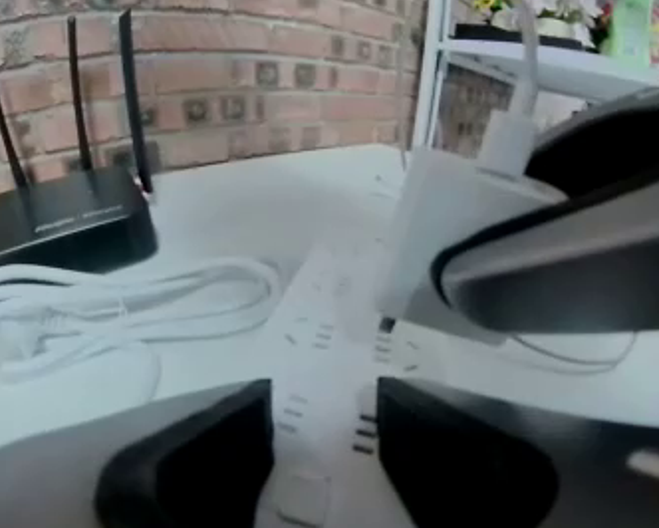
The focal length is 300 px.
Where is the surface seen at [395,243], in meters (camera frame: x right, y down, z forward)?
(0.020, -0.006, 0.088)

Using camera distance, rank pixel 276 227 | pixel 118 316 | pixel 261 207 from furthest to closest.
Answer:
1. pixel 261 207
2. pixel 276 227
3. pixel 118 316

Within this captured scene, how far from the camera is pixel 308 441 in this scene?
0.104 meters

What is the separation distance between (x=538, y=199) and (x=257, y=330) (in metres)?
0.150

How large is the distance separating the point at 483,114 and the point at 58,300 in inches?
47.44

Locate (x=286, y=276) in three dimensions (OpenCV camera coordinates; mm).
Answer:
(-32, 10, 224)

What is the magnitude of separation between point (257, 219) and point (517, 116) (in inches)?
10.40

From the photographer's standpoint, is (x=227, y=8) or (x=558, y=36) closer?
(x=227, y=8)

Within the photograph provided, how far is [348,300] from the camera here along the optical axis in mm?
147

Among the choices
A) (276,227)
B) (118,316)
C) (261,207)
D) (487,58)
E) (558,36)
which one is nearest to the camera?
(118,316)

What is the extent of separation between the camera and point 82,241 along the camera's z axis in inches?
6.93

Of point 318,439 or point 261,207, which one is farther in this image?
point 261,207

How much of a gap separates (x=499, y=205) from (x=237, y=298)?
16.1 centimetres

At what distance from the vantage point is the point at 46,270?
12.6cm

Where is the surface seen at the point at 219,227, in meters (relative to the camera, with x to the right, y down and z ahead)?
(-0.108, -0.035, 0.279)

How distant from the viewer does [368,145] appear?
637 millimetres

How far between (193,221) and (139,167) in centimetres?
8.7

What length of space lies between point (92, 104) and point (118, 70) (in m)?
0.058

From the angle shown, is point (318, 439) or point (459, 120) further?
point (459, 120)

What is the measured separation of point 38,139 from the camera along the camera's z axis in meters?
0.269

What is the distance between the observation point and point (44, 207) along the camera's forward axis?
0.627 ft

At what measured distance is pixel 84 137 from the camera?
26.5cm

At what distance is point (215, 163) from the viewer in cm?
45.9
